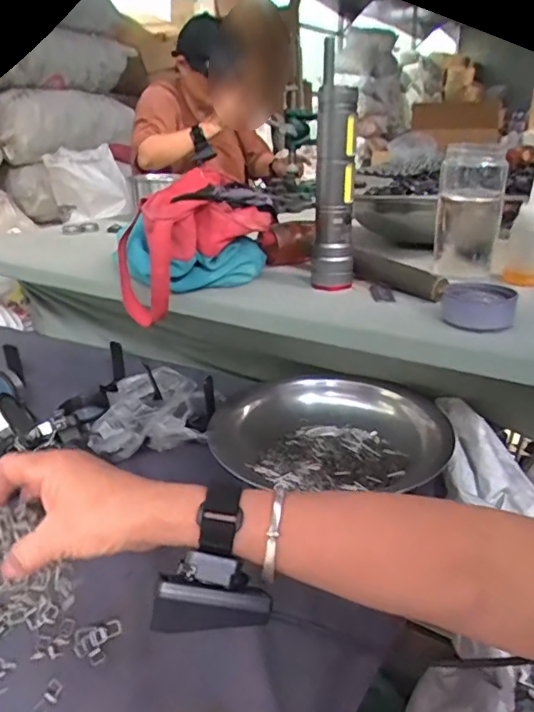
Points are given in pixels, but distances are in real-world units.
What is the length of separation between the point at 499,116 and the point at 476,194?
1520 mm

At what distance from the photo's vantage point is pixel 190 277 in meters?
0.627

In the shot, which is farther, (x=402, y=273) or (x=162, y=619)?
(x=402, y=273)

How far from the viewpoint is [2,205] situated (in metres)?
2.487

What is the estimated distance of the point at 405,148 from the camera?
6.914 feet

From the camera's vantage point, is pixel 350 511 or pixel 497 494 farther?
pixel 497 494

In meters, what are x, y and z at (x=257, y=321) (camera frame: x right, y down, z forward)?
(-0.010, -0.037, 0.589)

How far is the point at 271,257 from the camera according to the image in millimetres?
739

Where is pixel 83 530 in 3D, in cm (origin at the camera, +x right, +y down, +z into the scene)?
(-11.5, 10.9, 34.4)

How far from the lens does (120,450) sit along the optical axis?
631 mm

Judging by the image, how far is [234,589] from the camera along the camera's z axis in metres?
0.327

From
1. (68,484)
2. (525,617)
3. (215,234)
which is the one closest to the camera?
(525,617)

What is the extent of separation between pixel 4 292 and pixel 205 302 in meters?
0.703

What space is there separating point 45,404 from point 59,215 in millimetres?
2118

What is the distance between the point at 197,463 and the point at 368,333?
0.239 metres

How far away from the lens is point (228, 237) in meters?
0.597

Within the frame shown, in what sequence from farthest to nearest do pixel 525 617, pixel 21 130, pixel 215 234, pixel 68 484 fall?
pixel 21 130, pixel 215 234, pixel 68 484, pixel 525 617

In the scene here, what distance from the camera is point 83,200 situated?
2521 millimetres

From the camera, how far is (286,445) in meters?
0.657

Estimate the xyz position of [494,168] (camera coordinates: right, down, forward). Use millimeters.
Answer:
(239, -198, 578)

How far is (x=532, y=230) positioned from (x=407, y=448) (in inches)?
11.45

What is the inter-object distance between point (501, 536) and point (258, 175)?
1.471m

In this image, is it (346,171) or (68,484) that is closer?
(68,484)
